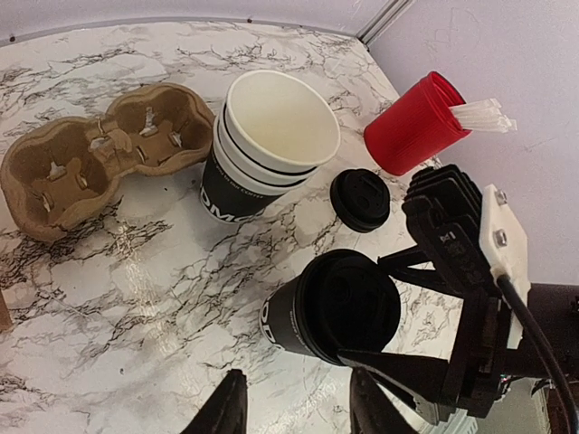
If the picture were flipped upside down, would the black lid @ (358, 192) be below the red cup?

no

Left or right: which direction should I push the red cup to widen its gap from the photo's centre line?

right

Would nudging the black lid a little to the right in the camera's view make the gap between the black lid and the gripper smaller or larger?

larger

